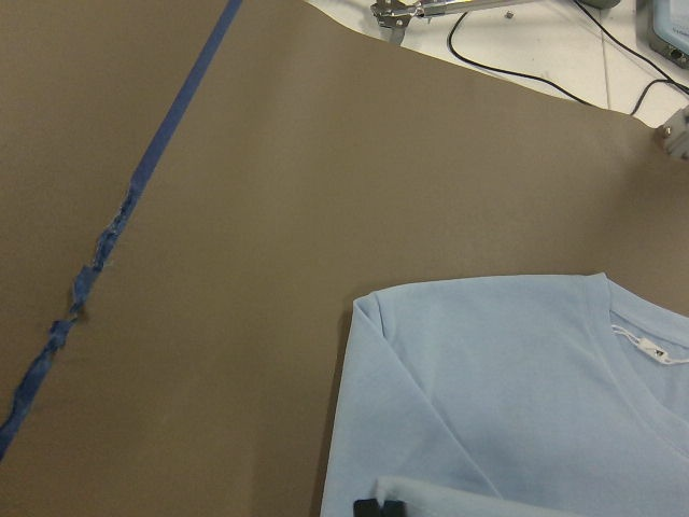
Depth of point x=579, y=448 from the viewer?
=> 0.279 m.
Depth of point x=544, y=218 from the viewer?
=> 0.355 m.
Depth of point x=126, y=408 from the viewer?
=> 0.241 m.
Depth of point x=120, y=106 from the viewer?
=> 0.324 m.
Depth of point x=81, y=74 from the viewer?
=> 0.329 m.
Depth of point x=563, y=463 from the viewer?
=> 0.272 m.
